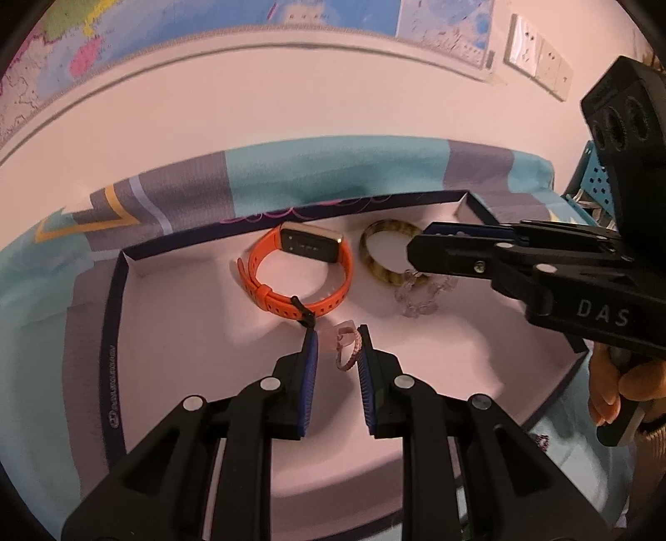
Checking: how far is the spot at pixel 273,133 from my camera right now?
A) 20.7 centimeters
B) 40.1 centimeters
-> A) 20.7 centimeters
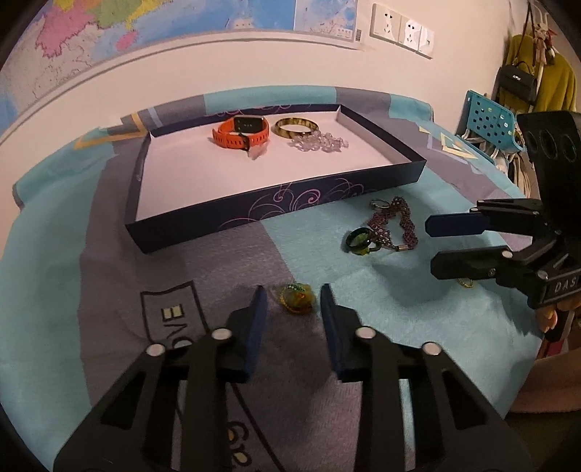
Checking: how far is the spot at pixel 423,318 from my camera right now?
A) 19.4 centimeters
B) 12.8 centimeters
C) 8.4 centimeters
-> B) 12.8 centimeters
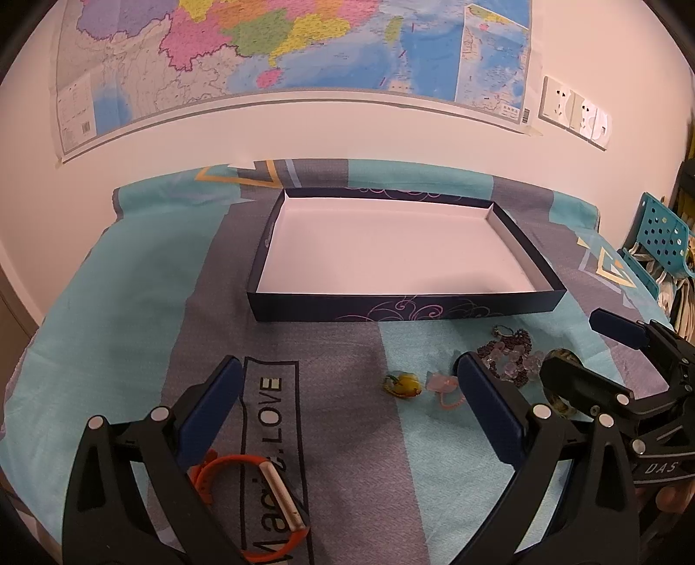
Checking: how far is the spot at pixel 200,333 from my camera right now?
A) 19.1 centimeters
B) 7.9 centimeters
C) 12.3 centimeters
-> A) 19.1 centimeters
